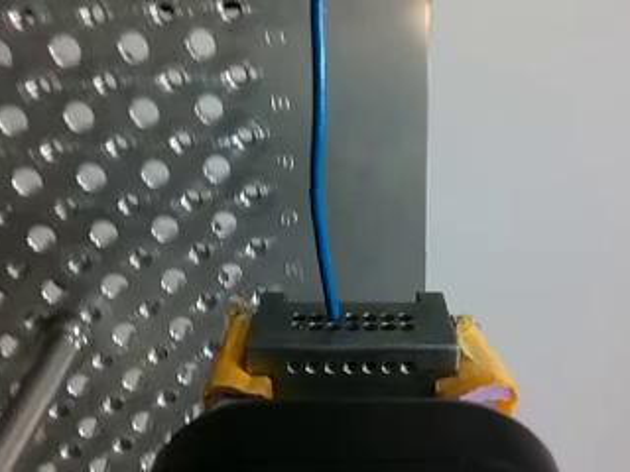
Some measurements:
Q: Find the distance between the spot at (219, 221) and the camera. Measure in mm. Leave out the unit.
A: 206
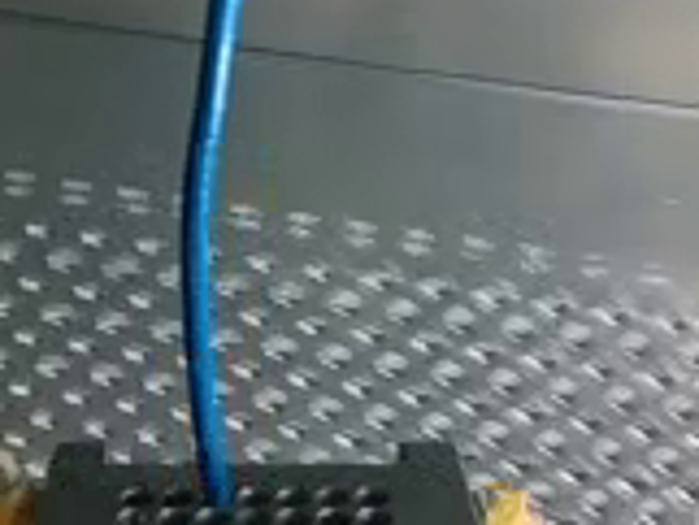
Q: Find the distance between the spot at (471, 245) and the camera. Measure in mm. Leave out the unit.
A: 451
